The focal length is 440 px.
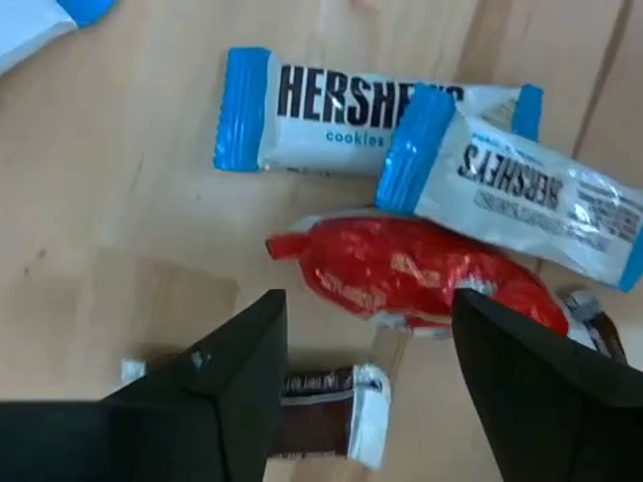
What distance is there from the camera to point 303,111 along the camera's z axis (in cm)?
11.7

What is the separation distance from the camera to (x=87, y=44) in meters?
0.12

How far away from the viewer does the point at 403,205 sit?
0.12 meters

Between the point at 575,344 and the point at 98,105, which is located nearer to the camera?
the point at 575,344

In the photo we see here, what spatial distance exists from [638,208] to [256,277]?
115mm

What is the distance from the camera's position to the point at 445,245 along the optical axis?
0.11 meters

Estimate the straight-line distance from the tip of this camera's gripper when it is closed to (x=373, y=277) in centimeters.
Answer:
0.9

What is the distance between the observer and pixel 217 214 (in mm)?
128

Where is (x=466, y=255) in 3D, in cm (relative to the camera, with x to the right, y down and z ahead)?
(3.8, 0.4, 11.4)

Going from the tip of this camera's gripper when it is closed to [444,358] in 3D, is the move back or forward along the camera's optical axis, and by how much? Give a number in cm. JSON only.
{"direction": "forward", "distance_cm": 2.9}

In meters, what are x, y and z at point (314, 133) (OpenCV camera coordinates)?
(-0.002, -0.029, 0.118)

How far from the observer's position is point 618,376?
0.212 feet

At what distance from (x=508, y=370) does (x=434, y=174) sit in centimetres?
5.1

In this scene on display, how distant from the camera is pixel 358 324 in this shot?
13.4 cm

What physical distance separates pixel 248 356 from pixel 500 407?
0.05 metres

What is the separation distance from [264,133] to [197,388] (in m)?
0.07

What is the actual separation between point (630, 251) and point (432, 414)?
79mm

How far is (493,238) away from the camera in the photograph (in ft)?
0.38

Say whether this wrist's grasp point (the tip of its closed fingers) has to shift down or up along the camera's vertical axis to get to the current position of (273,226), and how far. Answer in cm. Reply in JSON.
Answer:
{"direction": "up", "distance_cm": 2.2}

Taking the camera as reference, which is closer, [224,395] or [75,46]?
[224,395]

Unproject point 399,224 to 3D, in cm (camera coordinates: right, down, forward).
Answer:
(2.1, -0.4, 11.5)

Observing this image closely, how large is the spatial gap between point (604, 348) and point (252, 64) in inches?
5.18

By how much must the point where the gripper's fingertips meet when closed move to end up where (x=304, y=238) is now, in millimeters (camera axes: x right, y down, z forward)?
(-20, -19, 2)

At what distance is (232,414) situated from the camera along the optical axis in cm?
6.6
